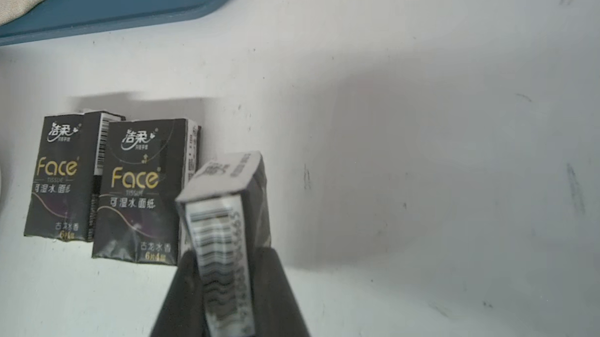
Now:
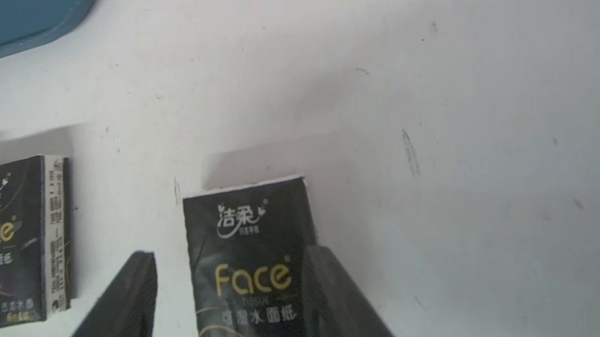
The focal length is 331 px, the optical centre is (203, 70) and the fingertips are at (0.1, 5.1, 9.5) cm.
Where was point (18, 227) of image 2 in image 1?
[162, 178]
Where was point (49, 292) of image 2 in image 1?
[183, 243]
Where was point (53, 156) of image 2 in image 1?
[193, 122]
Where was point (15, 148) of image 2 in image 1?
[148, 108]
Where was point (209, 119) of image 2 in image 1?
[346, 116]
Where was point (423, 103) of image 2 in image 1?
[595, 141]
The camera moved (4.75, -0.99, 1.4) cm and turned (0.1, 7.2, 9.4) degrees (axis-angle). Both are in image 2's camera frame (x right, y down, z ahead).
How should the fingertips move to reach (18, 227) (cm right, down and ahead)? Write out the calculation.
In image 1: (162, 178)
Lens distortion: small
Without the rotation = (162, 178) rotated by (-0.1, -7.2, -9.4) degrees = (138, 190)
Disparity in x = 138 - 18 = 120 px
Pixels from centre = 138 - 203 = -65 px
Depth = (focal length * move right - pixels from centre * move ahead) / disparity = (331 * 4.75 - (-65) * 1.4) / 120 = (1572.25 - (-91)) / 120 = 1663.25 / 120 = 13.9 cm
Right of the camera ~ -7.9 cm
Down from the camera ~ 6.1 cm
From the fingertips = (right, down, depth) - fingertips = (-7.9, 6.1, 13.9) - (0.1, 5.1, 9.5) = (-8.0, 1.0, 4.4) cm
Between the fingers? no
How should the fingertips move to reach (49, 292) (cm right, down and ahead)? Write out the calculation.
In image 1: (183, 243)
Lens distortion: small
Without the rotation = (183, 243) rotated by (-0.1, -7.2, -9.4) degrees = (170, 250)
Disparity in x = 170 - 49 = 121 px
Pixels from centre = 170 - 203 = -33 px
Depth = (focal length * move right - pixels from centre * move ahead) / disparity = (331 * 4.75 - (-33) * 1.4) / 121 = (1572.25 - (-46.2)) / 121 = 1618.45 / 121 = 13.4 cm
Right of the camera ~ -6.3 cm
Down from the camera ~ 8.4 cm
From the fingertips = (right, down, depth) - fingertips = (-6.3, 8.4, 13.4) - (0.1, 5.1, 9.5) = (-6.4, 3.3, 3.9) cm
Between the fingers? no
